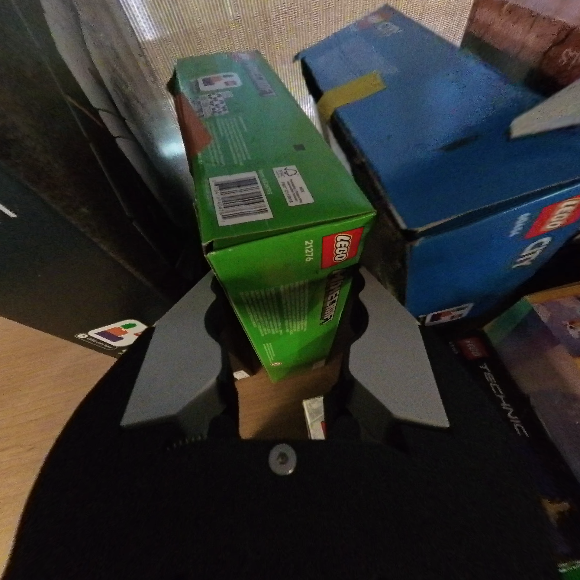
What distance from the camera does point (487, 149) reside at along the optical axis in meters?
0.103

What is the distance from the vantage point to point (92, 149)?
0.108m

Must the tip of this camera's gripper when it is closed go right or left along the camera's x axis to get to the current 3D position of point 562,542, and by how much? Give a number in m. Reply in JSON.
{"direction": "right", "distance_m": 0.138}

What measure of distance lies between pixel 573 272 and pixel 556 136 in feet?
0.303

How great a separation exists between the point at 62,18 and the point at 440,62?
0.199m

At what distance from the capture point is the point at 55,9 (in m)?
0.108

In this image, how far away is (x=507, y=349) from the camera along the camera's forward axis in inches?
6.51

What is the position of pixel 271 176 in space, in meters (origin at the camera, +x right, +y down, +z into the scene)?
(-0.009, -0.053, 0.115)

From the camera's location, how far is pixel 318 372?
0.319 meters

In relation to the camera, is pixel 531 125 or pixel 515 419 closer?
pixel 531 125

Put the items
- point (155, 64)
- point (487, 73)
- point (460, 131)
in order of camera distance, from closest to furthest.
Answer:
point (460, 131) → point (487, 73) → point (155, 64)

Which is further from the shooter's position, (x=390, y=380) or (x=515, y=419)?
(x=515, y=419)

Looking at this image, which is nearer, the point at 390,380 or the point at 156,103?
the point at 390,380

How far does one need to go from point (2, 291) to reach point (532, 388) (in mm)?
286

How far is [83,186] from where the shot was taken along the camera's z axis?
9.6cm

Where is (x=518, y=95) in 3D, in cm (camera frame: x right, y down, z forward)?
(10.9, -9.3, 11.6)

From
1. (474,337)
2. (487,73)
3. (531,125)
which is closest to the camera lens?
(531,125)

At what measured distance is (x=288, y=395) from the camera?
12.26 inches

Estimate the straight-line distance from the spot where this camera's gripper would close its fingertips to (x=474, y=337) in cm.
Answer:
14.9

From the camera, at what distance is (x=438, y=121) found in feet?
0.387

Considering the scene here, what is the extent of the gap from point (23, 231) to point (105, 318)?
0.066m

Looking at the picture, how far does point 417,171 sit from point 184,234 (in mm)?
163

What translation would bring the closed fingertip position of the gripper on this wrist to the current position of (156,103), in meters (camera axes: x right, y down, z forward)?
(-0.121, -0.155, 0.069)

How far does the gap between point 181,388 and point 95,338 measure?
0.125m

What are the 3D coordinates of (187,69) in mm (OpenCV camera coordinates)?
(-81, -174, 192)

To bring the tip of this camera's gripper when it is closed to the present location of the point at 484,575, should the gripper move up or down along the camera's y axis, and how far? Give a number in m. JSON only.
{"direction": "down", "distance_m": 0.058}

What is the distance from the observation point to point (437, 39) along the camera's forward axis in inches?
6.45
